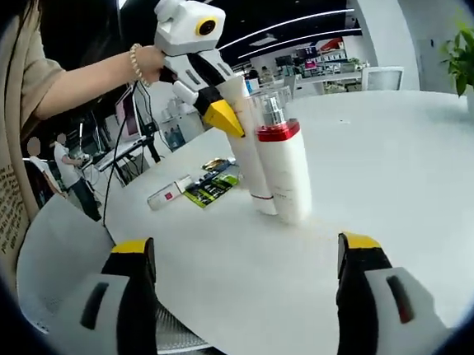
The small bottle at pixel (281, 149) measures 47 mm across.
